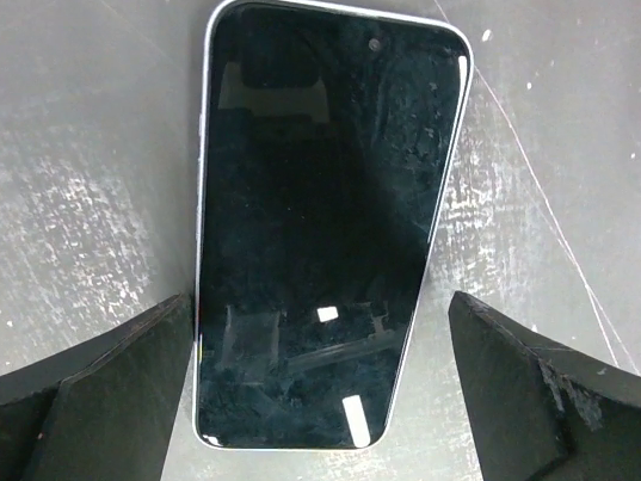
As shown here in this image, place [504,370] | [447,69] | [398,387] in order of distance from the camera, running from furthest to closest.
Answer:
1. [398,387]
2. [447,69]
3. [504,370]

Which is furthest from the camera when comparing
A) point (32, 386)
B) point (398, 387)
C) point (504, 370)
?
point (398, 387)

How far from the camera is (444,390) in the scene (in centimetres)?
17.5

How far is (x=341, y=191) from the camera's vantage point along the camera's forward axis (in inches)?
5.41

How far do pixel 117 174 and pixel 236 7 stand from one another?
56 millimetres

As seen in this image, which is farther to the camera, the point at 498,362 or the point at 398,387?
the point at 398,387

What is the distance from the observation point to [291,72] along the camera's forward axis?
4.87 inches

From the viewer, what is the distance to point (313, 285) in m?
0.148

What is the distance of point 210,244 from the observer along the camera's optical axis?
139 millimetres

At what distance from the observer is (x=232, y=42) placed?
0.119m

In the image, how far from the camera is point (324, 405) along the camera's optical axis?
165mm

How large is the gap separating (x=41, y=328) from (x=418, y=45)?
0.142 meters

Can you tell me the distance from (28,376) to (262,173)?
75 millimetres

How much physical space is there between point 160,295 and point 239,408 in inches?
1.93

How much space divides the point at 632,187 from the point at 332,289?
0.106 meters

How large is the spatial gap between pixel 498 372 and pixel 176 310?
87 millimetres

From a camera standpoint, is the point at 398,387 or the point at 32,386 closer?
the point at 32,386

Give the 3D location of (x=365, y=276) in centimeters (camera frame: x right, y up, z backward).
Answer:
(1.4, -1.1, -14.9)

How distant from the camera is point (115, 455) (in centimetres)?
9.4

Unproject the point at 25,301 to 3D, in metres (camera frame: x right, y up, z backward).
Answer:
(-0.091, -0.019, -0.143)

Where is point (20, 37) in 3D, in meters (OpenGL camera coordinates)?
(-0.076, 0.052, -0.118)

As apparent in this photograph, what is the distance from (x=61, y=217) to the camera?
13.5cm

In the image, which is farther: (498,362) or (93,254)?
(93,254)
